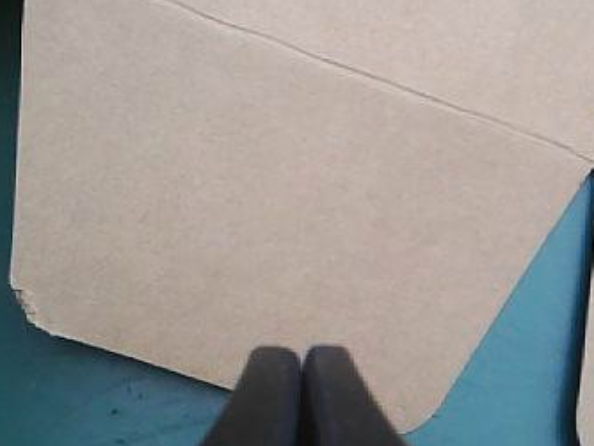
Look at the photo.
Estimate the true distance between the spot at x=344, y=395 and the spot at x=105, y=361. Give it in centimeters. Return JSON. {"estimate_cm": 16.1}
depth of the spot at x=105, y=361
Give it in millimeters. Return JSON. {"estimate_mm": 252}
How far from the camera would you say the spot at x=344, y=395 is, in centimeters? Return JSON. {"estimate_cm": 10.3}
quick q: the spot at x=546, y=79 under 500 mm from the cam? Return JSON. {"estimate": true}
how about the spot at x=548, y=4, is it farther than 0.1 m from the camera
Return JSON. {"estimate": true}
